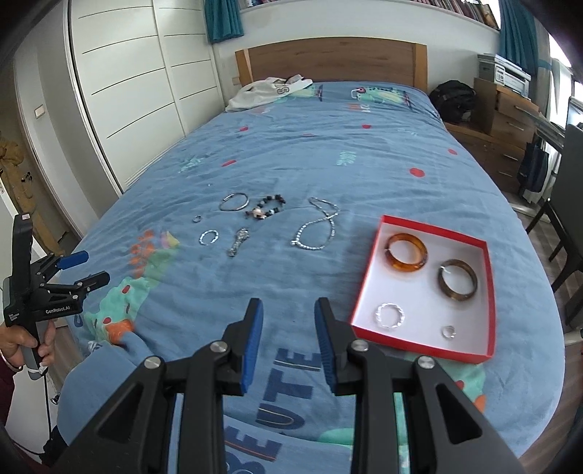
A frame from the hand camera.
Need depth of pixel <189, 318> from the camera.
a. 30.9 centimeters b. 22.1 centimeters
a
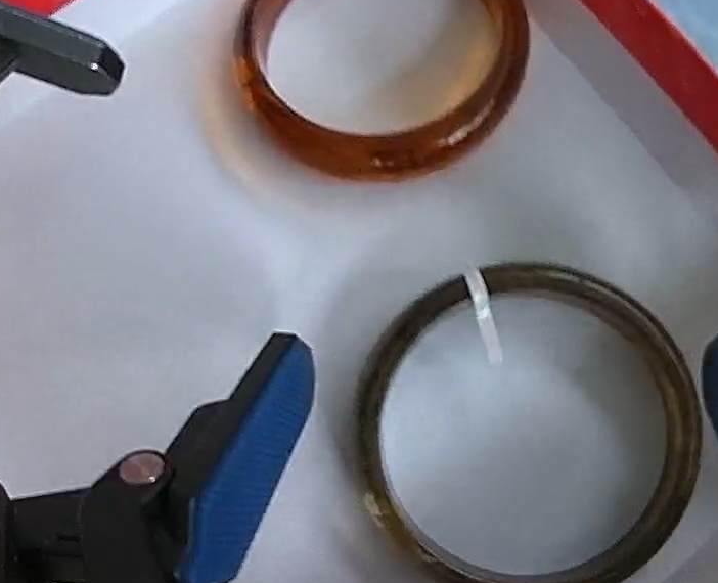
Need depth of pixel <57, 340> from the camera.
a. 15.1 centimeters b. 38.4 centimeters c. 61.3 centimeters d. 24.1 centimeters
a
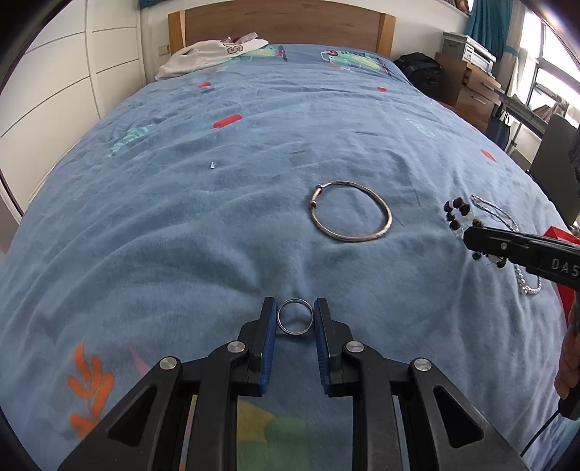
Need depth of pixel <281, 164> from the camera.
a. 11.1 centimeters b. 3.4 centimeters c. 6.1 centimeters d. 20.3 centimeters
d
